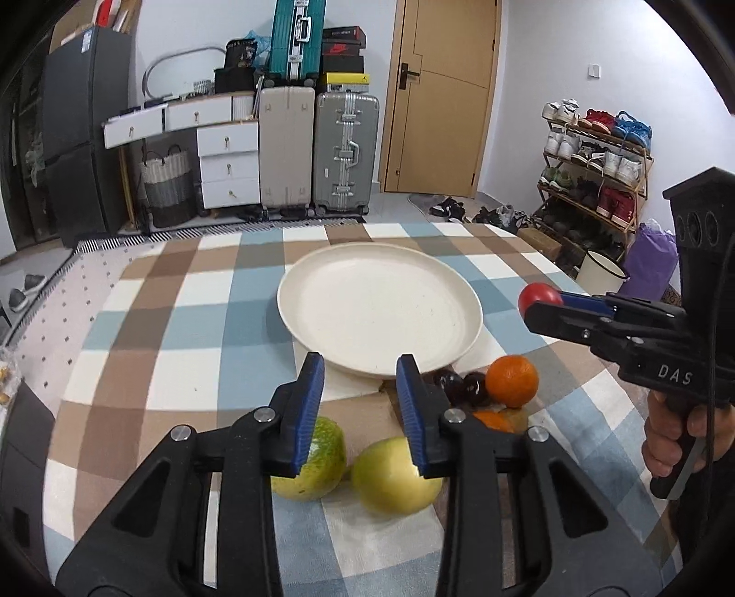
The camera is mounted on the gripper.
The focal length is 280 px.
how far away is the spot at pixel <268, 470> from the camera in this shot
(Unit: cm) Just the number.

6.2

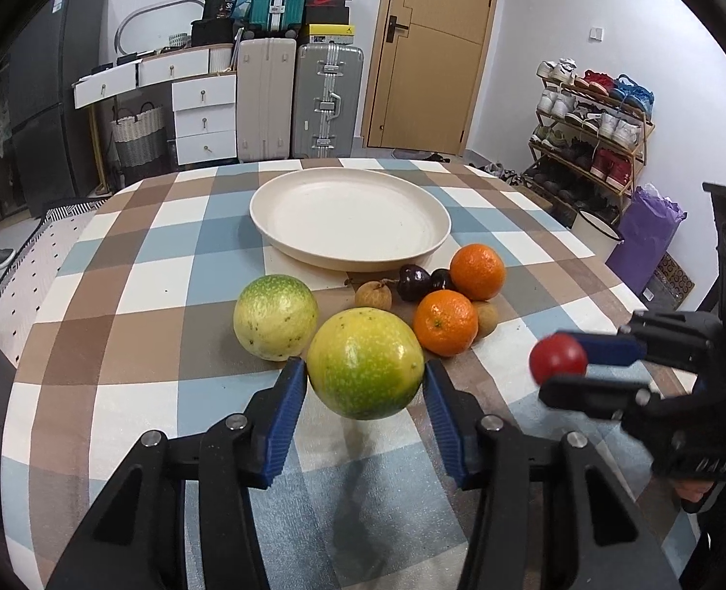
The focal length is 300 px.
how far away is the spot at pixel <566, 269> from the camera in this shot
(Unit: cm) Just the number.

36.2

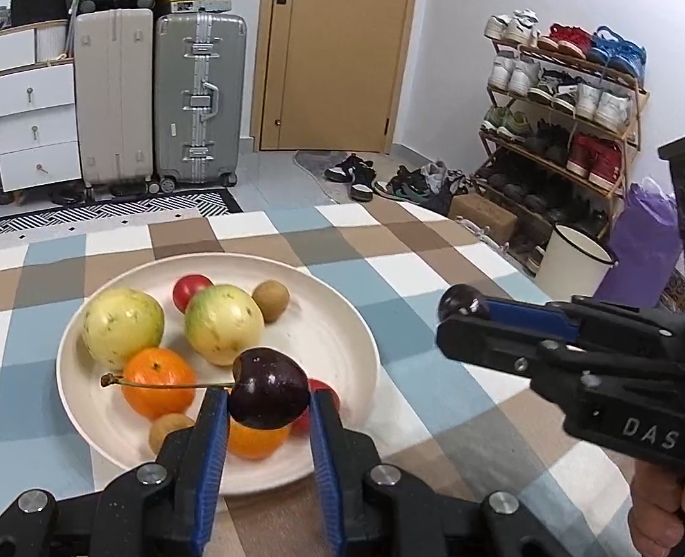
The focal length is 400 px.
how far away is the spot at pixel <5, 113> from the camera in this shot
(Unit: cm) Just the number.

112.6

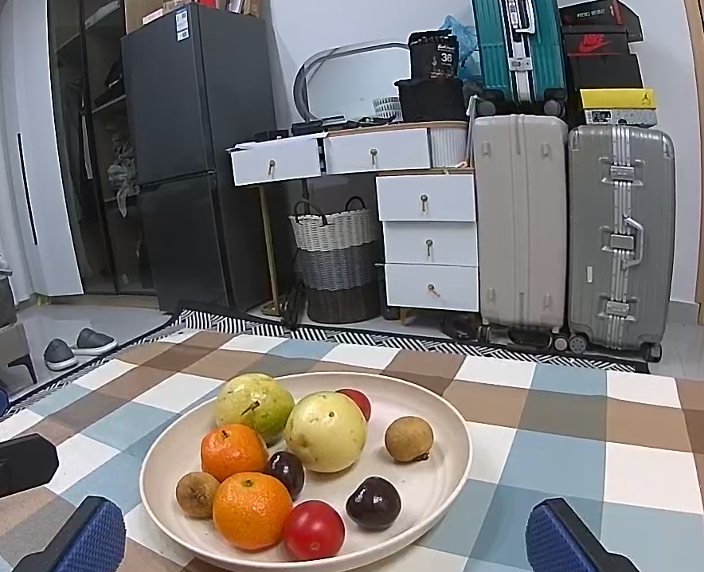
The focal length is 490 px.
how far away is the spot at pixel <224, 259> from the camera in this shot
(Unit: cm) Just the number.

243.2

